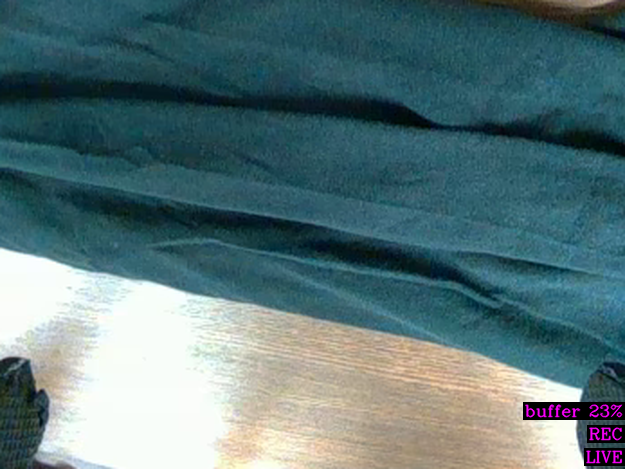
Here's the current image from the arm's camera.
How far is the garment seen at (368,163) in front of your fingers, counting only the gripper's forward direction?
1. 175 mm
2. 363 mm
1.
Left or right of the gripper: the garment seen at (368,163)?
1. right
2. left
1.
